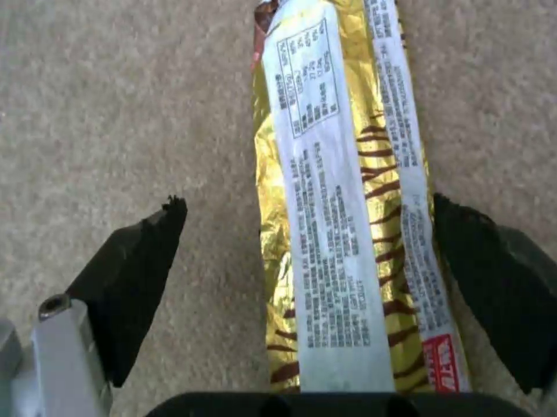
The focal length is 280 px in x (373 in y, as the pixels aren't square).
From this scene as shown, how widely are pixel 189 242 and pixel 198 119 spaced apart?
0.159 feet

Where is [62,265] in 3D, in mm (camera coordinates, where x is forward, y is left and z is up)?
(152, 118, -23)

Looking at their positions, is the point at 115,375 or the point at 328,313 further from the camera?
the point at 328,313

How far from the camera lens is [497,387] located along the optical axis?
103mm

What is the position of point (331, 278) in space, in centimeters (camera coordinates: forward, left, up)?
(10.5, -1.9, -2.0)

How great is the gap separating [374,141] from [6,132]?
223 mm

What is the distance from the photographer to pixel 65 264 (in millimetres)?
152

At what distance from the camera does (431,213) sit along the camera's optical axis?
4.41 inches

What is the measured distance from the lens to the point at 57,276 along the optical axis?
15.1cm

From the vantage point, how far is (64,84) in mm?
174

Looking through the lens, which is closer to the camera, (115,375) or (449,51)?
(115,375)

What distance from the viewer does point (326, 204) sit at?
0.109 m

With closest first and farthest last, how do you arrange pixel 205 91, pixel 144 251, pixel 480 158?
pixel 144 251 < pixel 480 158 < pixel 205 91

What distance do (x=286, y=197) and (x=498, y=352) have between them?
79 millimetres

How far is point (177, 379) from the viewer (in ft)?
0.414

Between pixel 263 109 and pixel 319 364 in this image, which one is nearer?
pixel 319 364

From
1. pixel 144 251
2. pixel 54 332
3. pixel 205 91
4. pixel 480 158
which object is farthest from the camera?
pixel 205 91

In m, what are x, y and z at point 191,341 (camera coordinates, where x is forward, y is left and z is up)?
(0.127, 0.040, -0.045)

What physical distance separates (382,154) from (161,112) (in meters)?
0.115

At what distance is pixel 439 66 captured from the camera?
0.398ft

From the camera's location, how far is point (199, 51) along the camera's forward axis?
0.154 metres

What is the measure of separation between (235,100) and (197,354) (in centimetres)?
9.3
